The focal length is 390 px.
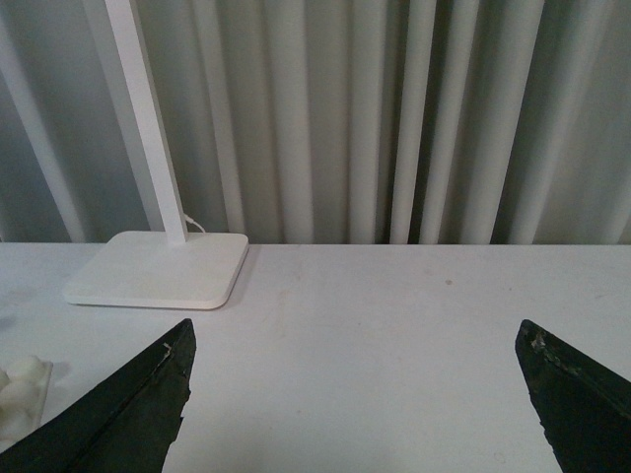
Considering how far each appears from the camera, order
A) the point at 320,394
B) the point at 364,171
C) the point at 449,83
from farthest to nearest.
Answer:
the point at 364,171
the point at 449,83
the point at 320,394

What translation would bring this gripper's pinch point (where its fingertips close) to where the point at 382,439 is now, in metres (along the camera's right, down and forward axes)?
(0.045, 0.136, 0.212)

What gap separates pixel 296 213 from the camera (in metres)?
0.587

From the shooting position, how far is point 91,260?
0.527 m

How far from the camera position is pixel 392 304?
45.9 cm

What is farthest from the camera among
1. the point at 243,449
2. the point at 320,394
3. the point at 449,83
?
the point at 449,83

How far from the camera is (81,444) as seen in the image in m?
0.061

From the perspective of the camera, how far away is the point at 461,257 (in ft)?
1.791

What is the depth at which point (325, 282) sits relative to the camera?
0.500m

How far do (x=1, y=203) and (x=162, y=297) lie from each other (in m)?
0.394

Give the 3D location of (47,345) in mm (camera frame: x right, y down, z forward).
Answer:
(-282, 110, 410)

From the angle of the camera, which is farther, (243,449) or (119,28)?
(119,28)

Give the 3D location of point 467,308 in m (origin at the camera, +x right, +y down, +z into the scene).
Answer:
(0.175, 0.078, 0.450)

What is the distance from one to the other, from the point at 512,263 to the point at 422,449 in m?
0.319

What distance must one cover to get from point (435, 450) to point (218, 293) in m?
0.277

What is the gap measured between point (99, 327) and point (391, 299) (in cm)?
33.5

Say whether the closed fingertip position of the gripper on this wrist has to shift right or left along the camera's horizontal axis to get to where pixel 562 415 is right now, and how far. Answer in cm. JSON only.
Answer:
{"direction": "right", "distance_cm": 4.5}

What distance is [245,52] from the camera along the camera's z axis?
50.2 cm

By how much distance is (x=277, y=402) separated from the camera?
34.5 centimetres

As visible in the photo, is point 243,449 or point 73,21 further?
point 73,21

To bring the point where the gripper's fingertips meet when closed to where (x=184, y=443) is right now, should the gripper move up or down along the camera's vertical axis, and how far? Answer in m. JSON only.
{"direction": "down", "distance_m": 0.141}

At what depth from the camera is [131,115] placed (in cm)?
53.2

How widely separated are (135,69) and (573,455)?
0.478 metres

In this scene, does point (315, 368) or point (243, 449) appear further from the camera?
point (315, 368)

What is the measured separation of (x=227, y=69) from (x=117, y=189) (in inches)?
10.29

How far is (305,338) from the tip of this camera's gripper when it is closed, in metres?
0.323

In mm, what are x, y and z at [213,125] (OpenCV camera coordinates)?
(-144, -162, 550)
